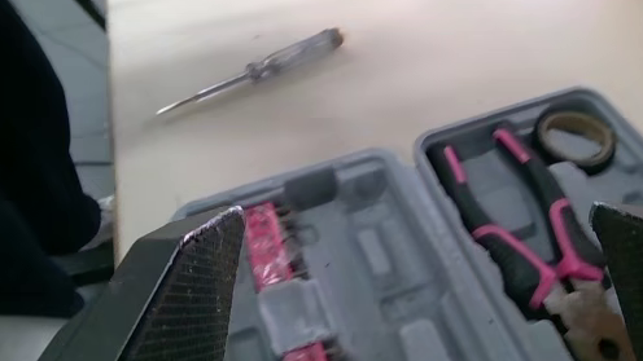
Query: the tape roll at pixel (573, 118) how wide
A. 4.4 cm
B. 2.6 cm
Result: A.
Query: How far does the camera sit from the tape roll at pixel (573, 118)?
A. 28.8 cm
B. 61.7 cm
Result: A.
